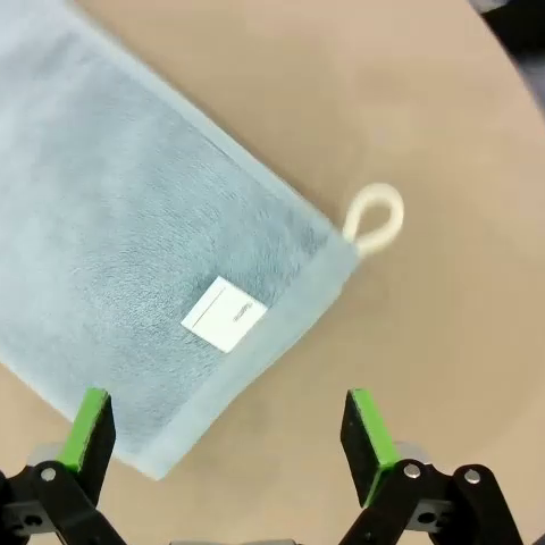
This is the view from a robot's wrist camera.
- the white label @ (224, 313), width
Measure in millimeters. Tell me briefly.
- Width-wise, the white label @ (224, 313) comes in at 30 mm.
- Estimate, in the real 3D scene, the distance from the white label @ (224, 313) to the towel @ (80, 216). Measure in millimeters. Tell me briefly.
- Between the white label @ (224, 313) and the towel @ (80, 216), the distance is 89 mm.
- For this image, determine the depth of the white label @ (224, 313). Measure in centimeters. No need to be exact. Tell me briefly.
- The z-distance from the camera to the white label @ (224, 313) is 21 cm.
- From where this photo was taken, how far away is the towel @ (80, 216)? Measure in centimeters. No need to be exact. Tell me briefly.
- The estimated depth of the towel @ (80, 216) from the camera is 20 cm.
